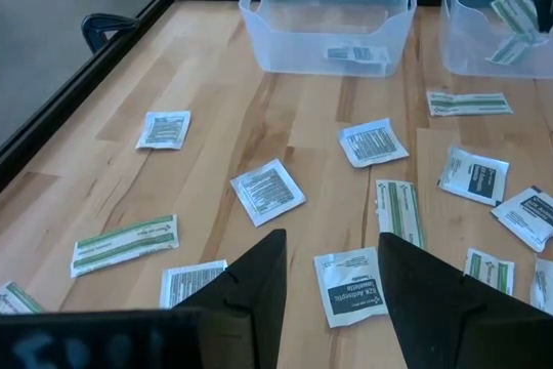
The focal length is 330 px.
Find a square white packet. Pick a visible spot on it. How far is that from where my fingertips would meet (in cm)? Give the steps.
Where the fingertips would meet: pixel (336, 245), depth ~ 11.0 cm
Square white packet: pixel (347, 270), depth ~ 25.7 cm
Forward = object depth - fingertip depth = 25.7 - 11.0 = 14.7 cm
Right of the fingertips ~ 2.2 cm
Down from the fingertips ~ 4.5 cm
Total distance = sqrt(forward**2 + right**2 + down**2) = sqrt(14.7**2 + 2.2**2 + 4.5**2) = 15.5 cm
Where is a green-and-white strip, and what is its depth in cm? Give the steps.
Pixel: (146, 237)
Edges: (73, 259), (176, 229)
Size in pixels = sqrt((176 - 73)**2 + (259 - 229)**2) = 107 px
Real size ~ 8.8 cm
Depth = focal length * real size / size in pixels = 330 * 8.8 / 107 = 27.1 cm
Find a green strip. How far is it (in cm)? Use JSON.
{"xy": [94, 240], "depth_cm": 28.8}
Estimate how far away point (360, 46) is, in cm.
37.7
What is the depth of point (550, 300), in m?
0.235
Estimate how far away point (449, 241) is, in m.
0.268
